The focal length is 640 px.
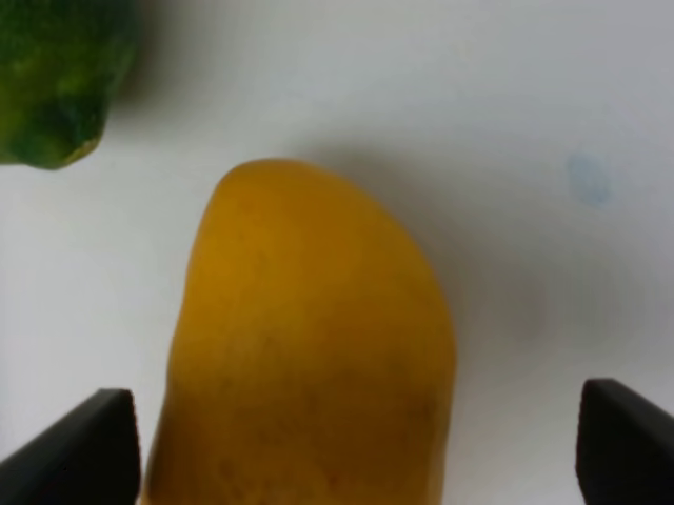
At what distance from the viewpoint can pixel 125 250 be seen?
179 millimetres

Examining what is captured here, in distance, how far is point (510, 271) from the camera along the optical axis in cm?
16.3

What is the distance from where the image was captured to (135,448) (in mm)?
120

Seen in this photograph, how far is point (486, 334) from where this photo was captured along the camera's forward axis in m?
0.166

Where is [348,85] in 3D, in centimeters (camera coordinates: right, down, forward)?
(0.2, -4.2, 16.1)

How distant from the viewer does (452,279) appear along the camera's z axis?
0.165 meters

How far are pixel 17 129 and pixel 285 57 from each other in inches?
2.65

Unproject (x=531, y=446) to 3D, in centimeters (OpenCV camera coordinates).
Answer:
(5.0, 5.0, 17.0)

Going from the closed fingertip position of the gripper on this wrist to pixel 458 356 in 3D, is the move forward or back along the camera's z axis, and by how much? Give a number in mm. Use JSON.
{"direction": "forward", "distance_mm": 48}

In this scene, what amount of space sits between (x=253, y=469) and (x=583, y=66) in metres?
0.115

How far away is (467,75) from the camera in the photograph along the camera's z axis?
156 millimetres

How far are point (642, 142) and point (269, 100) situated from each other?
9.1 centimetres

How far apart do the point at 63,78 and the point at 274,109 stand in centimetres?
5.7

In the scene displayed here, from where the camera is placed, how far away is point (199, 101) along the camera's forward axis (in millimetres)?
168

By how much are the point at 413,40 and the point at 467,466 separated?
0.366 ft

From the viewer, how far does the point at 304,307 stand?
4.44 inches

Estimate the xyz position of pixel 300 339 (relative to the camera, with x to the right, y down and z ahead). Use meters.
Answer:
(-0.007, 0.015, 0.112)

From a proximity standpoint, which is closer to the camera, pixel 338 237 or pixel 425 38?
pixel 338 237

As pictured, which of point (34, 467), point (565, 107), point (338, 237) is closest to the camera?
point (34, 467)

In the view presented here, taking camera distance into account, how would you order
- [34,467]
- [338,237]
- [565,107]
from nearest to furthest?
[34,467] < [338,237] < [565,107]

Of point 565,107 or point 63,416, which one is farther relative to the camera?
point 565,107

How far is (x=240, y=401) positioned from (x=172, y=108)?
9.1cm

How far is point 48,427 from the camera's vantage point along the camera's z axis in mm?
103

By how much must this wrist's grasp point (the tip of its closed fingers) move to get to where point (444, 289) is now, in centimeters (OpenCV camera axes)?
(2.5, -2.1, 4.6)

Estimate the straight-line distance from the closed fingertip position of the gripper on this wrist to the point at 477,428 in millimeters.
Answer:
64

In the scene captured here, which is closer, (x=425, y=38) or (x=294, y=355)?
(x=294, y=355)

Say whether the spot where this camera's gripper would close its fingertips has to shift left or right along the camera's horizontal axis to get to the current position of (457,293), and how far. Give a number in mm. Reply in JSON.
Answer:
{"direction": "right", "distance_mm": 28}
